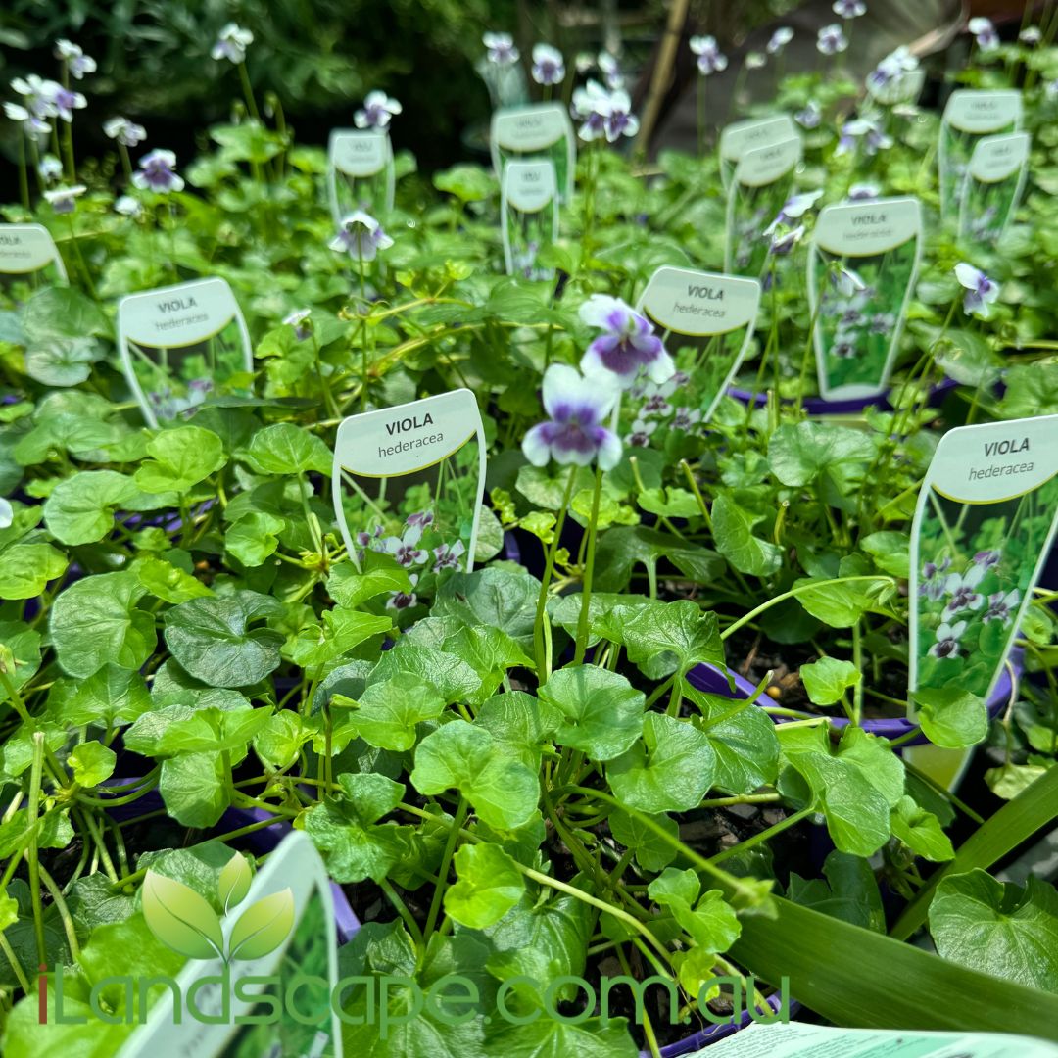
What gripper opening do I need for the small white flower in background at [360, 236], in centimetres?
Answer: 2.6
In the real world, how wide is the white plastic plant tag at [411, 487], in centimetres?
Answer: 5.8
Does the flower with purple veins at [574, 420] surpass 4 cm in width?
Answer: Nope
